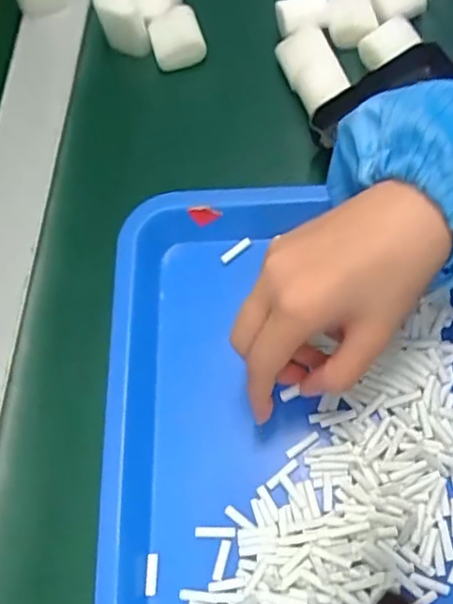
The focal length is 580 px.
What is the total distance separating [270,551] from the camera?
29.9cm

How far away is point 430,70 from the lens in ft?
1.46

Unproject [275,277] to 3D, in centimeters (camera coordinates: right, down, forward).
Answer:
(2.5, -0.9, 28.0)

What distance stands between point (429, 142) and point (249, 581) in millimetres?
236

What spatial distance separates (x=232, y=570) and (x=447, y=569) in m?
0.12

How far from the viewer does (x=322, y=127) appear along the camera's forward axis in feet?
1.40

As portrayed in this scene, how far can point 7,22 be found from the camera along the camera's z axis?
1.857 feet

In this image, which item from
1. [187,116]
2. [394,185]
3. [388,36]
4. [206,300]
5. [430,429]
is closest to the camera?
[394,185]

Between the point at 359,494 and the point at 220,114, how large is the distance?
33.3 cm

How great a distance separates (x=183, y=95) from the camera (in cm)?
50.8

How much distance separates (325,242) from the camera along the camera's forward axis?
0.28 meters

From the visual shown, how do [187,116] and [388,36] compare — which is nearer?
[388,36]

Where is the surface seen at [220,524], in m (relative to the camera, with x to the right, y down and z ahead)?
(-0.002, 0.129, 0.318)

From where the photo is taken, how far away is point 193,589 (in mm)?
301

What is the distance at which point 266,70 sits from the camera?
48.5 cm

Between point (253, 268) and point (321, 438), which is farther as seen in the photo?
point (253, 268)

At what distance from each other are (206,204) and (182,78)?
0.15 metres

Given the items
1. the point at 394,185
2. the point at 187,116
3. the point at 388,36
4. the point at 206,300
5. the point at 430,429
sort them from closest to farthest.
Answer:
the point at 394,185 → the point at 430,429 → the point at 206,300 → the point at 388,36 → the point at 187,116

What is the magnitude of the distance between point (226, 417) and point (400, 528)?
0.424 feet

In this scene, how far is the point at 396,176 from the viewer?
28.2 cm

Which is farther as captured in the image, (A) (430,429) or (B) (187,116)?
(B) (187,116)

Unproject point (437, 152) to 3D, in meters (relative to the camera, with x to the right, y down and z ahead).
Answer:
(0.096, -0.063, 0.268)

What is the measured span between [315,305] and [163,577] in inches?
6.89
